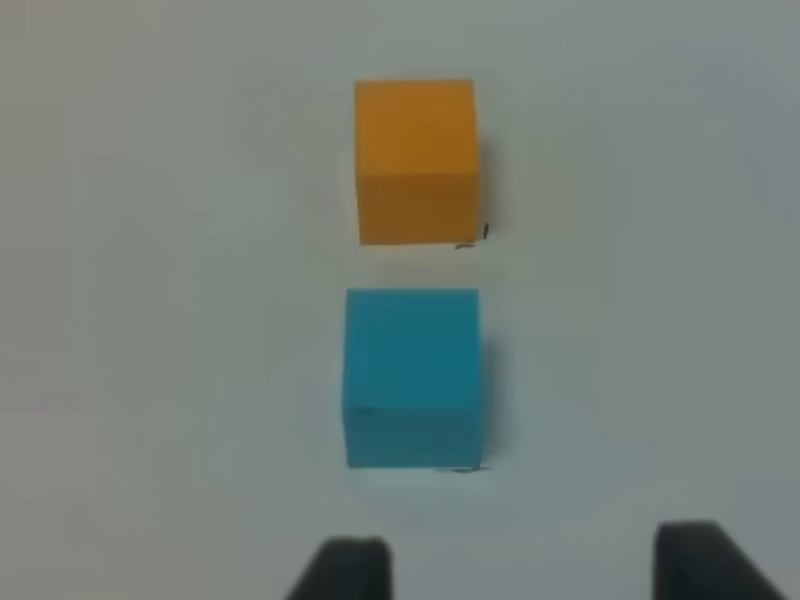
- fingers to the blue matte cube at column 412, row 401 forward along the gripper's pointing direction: 0.220 metres
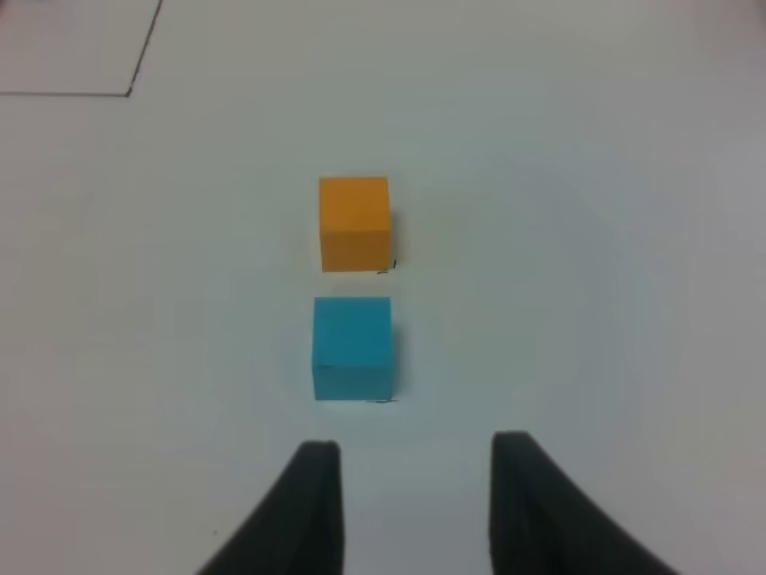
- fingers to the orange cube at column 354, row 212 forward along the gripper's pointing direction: 0.301 metres
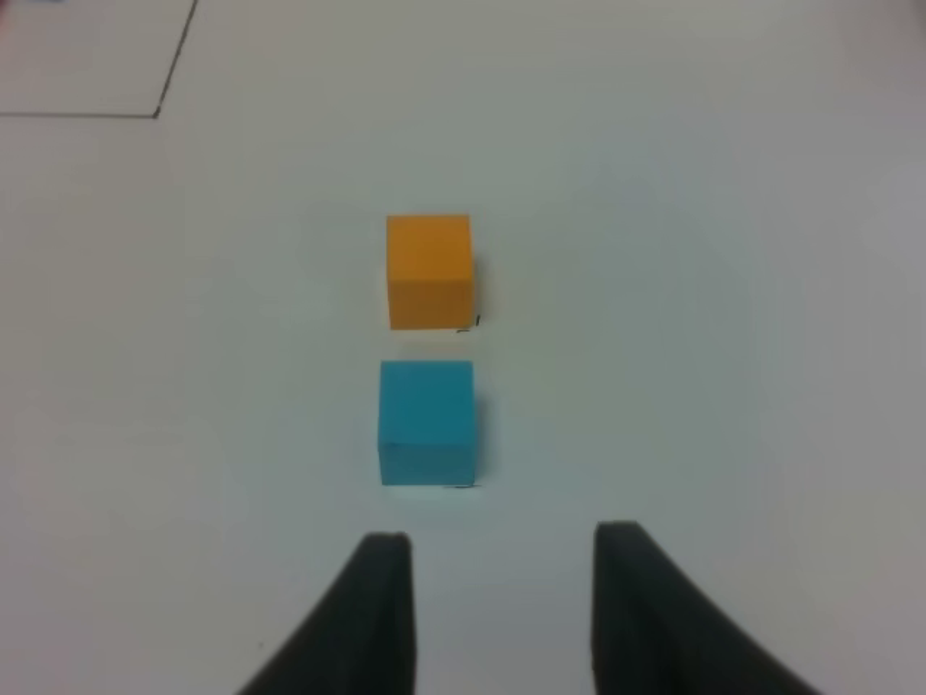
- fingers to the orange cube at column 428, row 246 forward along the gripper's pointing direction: 0.307 metres
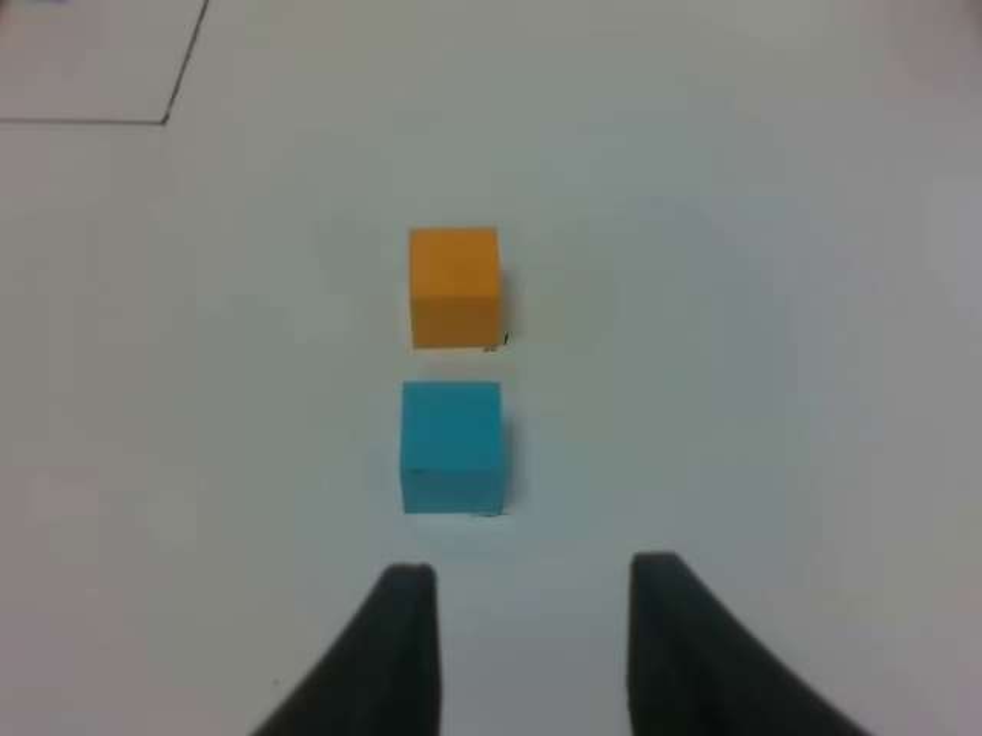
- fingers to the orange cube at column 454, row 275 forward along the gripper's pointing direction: 0.300 metres
